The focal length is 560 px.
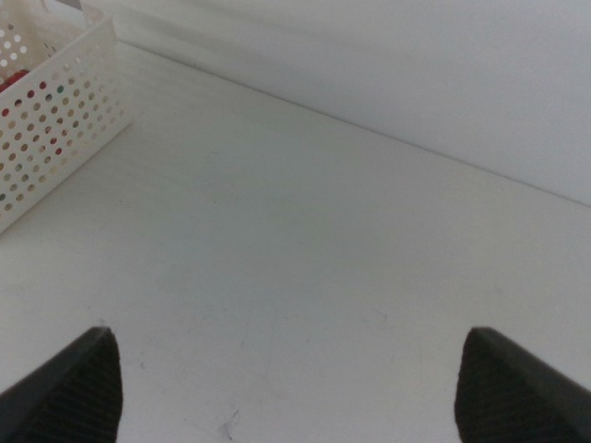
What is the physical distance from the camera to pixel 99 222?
58.2 cm

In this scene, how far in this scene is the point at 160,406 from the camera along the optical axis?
18.15 inches

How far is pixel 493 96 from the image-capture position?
565 mm

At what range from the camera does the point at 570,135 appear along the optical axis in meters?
0.551

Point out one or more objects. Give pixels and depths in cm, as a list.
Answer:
- dustbin (25, 123): 52.9 cm

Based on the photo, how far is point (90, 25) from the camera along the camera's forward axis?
59.3cm

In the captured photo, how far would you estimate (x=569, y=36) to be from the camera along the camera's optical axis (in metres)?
0.482

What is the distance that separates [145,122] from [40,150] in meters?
0.143

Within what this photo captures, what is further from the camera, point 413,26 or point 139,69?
point 139,69

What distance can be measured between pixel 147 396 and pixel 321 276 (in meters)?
0.193

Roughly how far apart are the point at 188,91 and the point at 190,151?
0.106m

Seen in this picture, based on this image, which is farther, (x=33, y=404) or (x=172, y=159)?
(x=172, y=159)

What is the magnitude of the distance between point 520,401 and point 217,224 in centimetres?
49.7

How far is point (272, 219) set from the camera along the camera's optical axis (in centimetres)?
58.0

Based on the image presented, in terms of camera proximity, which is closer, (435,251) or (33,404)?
(33,404)

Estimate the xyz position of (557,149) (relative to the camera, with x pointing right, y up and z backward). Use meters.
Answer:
(0.257, 0.071, -0.569)

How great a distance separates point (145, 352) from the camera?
0.491 m

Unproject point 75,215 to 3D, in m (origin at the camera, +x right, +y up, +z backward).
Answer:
(-0.237, 0.006, -0.589)
